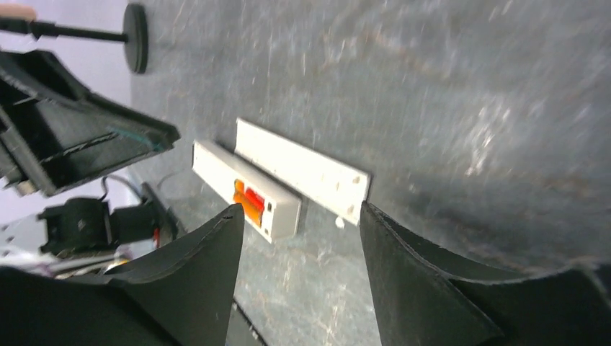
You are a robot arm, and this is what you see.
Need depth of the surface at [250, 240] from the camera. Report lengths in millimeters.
281 millimeters.

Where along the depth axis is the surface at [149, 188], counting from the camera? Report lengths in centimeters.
58 centimeters.

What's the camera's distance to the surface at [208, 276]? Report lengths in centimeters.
9 centimeters.

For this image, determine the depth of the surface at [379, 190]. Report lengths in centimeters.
16 centimeters.

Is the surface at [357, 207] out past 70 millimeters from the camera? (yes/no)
Yes.

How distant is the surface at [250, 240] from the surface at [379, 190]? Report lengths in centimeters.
16 centimeters.

